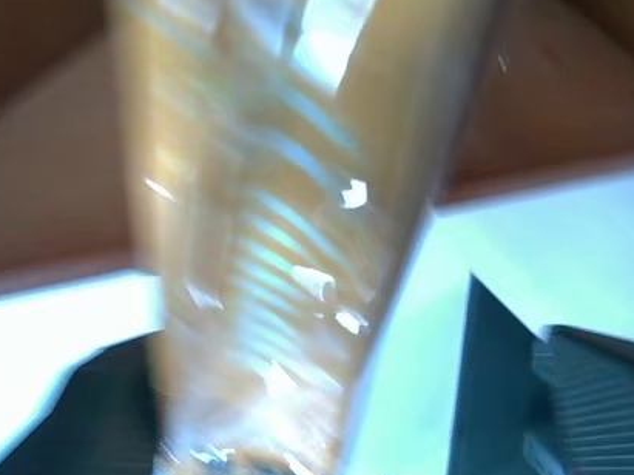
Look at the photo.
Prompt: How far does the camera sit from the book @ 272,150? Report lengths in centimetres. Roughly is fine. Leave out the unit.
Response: 6

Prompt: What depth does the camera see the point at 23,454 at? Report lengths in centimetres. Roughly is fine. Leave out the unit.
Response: 7

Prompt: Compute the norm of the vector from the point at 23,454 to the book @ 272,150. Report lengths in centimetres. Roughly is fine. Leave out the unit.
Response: 4

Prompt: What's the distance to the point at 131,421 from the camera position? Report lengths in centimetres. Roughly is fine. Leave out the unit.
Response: 8

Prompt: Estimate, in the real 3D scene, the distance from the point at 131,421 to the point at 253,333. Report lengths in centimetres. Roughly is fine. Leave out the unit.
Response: 2

